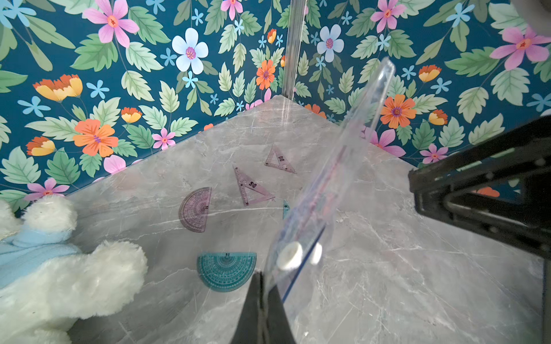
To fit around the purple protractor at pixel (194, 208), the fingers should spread 5.8 centimetres.
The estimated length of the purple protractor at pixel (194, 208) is 8.6 centimetres.
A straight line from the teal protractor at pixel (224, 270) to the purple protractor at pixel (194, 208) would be 13.6 centimetres long.
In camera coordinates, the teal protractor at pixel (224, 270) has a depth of 31.7 centimetres.
